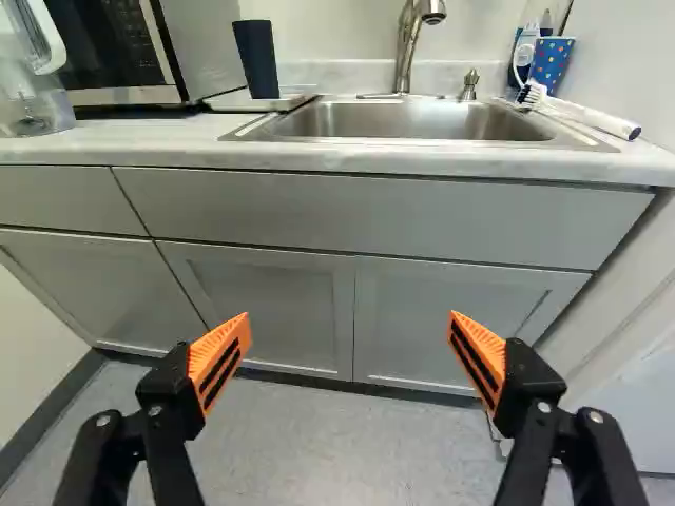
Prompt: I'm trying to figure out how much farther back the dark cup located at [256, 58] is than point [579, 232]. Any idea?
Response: 17.5 cm

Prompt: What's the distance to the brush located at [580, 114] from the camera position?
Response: 49.3 cm

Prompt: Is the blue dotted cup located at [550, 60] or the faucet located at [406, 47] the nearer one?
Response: the blue dotted cup

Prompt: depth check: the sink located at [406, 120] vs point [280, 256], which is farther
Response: the sink located at [406, 120]

